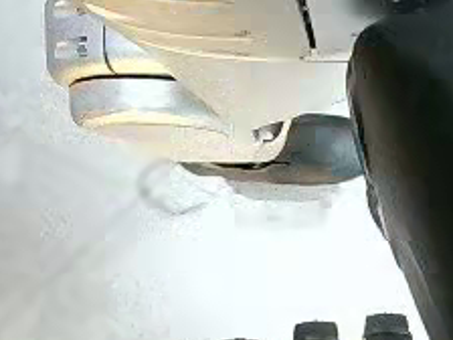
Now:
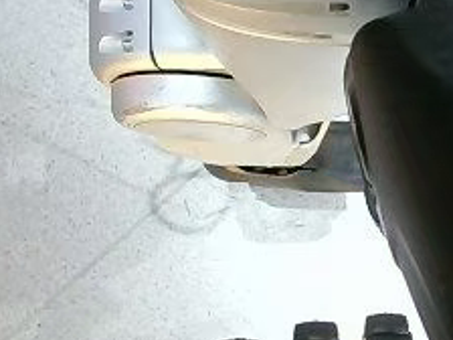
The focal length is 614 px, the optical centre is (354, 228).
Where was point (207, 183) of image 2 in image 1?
[182, 178]
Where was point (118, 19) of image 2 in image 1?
[72, 25]
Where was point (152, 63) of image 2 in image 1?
[107, 68]
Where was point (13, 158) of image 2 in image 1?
out of view
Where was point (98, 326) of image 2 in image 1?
[77, 324]
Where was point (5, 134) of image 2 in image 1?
out of view
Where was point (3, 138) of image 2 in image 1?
out of view
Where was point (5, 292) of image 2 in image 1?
out of view
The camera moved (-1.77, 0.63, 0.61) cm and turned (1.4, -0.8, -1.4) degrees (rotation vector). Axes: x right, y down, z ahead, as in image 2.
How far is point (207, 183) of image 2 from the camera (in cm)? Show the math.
In image 1: (182, 178)
Lens distortion: small
Corrected for the turn = (182, 178) rotated by (-1.4, 0.8, 1.4) degrees = (193, 189)
Parallax in x = 193 - 207 = -14 px
Pixels from centre = 193 - 354 = -161 px
Depth = (focal length * move right - pixels from centre * move ahead) / parallax = (614 * (-1.77) - (-161) * 0.61) / (-14) = (-1086.78 - (-98.21)) / (-14) = -988.57 / (-14) = 70.6 cm
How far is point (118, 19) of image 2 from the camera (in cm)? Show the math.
In image 1: (72, 25)
Lens distortion: small
Corrected for the turn = (72, 25) rotated by (-1.4, 0.8, 1.4) degrees = (89, 36)
Parallax in x = 89 - 118 = -29 px
Pixels from centre = 89 - 354 = -265 px
Depth = (focal length * move right - pixels from centre * move ahead) / parallax = (614 * (-1.77) - (-265) * 0.61) / (-29) = (-1086.78 - (-161.65)) / (-29) = -925.13 / (-29) = 31.9 cm
